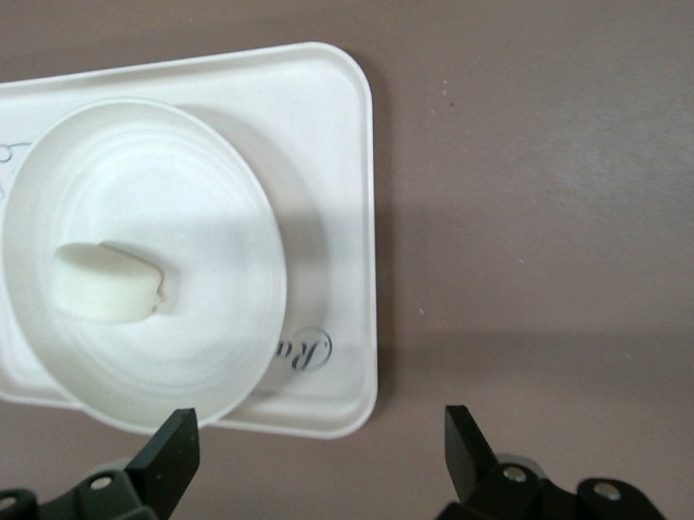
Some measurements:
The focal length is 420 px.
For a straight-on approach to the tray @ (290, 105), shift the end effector 22 mm to the left and 138 mm up.
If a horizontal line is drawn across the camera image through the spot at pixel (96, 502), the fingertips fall above it.
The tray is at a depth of 236 mm.
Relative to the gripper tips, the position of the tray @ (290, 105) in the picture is higher.
